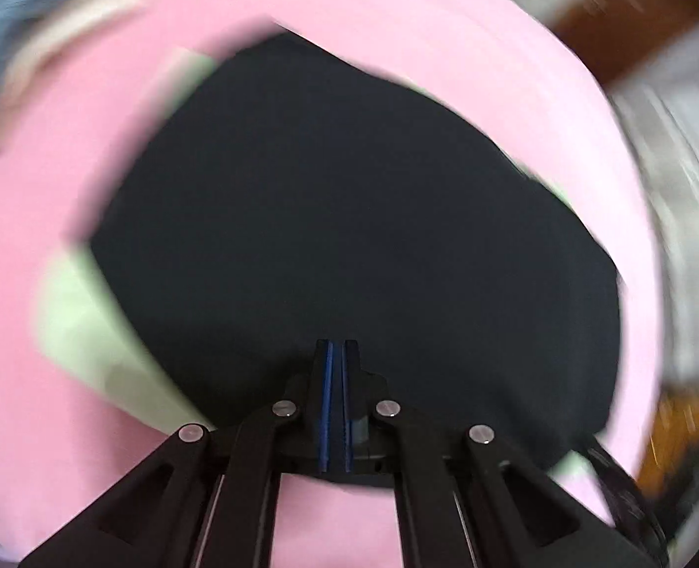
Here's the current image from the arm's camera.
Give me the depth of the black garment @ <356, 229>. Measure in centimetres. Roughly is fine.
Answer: 14 cm
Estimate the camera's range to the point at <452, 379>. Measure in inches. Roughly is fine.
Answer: 6 in
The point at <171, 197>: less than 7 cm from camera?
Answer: no
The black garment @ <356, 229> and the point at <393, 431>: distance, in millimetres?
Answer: 95 mm
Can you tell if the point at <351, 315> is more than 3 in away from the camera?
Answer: yes
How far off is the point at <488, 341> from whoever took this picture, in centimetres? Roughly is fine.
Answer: 16 cm
